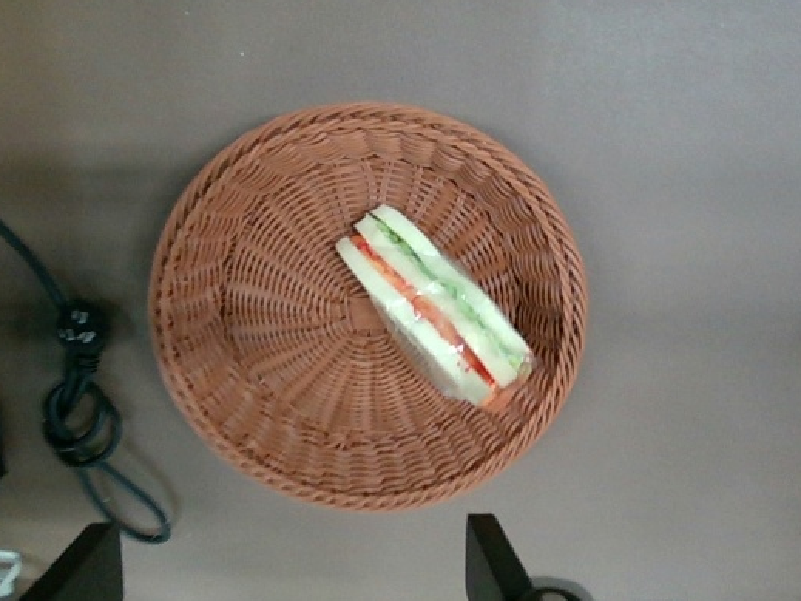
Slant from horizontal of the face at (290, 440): 56 deg
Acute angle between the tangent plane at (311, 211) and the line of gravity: 84 deg
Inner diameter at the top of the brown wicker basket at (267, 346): 27.3 cm
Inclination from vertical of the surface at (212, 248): 29 deg
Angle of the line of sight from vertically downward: 19 deg
